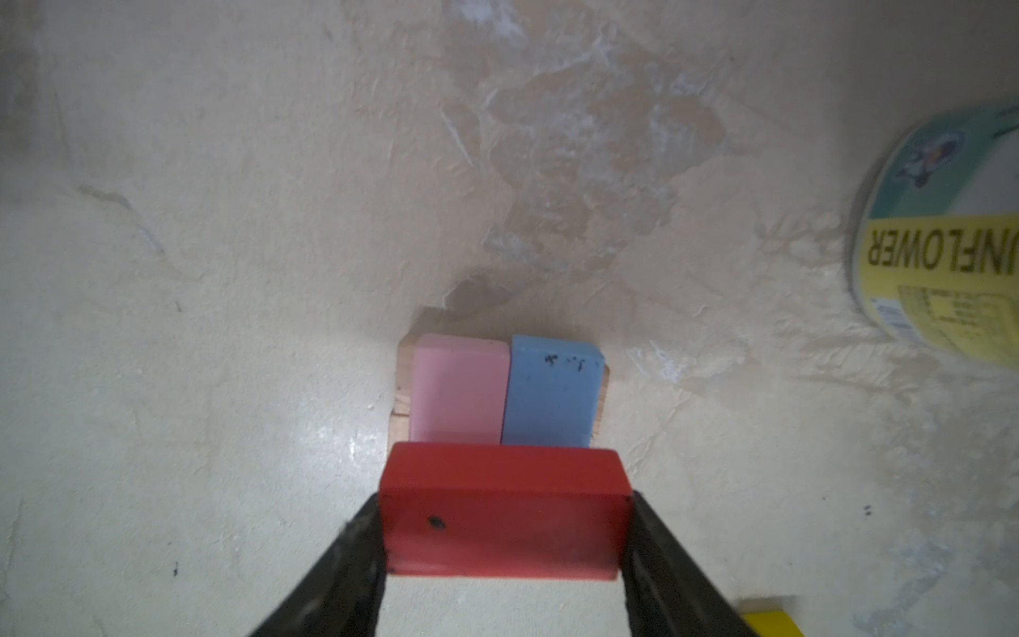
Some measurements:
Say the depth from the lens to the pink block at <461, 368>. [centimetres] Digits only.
11.0

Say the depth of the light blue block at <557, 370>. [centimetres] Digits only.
11.1

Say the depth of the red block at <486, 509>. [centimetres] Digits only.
8.5

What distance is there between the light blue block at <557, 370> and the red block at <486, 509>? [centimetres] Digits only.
4.3

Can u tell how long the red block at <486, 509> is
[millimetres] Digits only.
60

